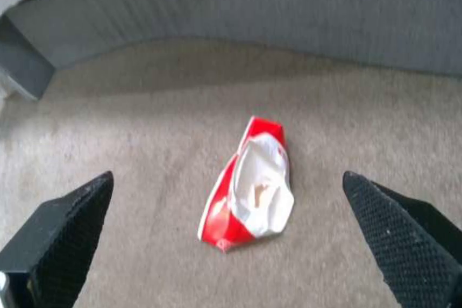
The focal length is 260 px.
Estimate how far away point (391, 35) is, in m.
0.337
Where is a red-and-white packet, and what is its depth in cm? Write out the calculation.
Pixel: (249, 205)
Endpoints: (221, 172), (292, 207)
Apparent size = √((292 − 221)² + (207 − 172)²) = 79 px
Physical size ≈ 10.7 cm
Depth = focal length × physical size / apparent size = 260 × 10.7 / 79 = 35.2 cm
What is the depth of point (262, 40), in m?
0.461
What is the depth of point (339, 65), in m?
0.410
